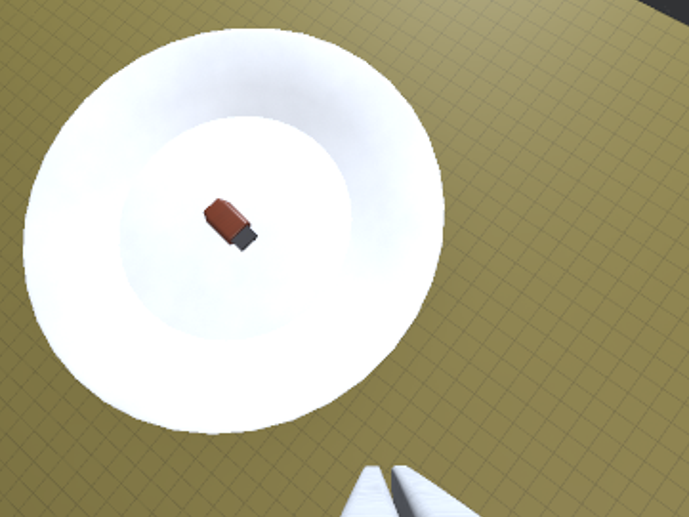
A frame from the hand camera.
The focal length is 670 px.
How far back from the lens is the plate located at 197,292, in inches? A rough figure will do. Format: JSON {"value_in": 16}
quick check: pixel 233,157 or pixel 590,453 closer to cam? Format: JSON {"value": "pixel 590,453"}
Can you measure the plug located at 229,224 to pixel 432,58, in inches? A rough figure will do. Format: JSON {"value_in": 7}
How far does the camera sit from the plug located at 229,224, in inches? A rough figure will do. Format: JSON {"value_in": 16}
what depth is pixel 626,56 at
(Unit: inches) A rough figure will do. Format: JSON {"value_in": 17}
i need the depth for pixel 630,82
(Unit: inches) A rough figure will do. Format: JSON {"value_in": 17}
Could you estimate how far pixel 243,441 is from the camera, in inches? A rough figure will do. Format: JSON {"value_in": 15}
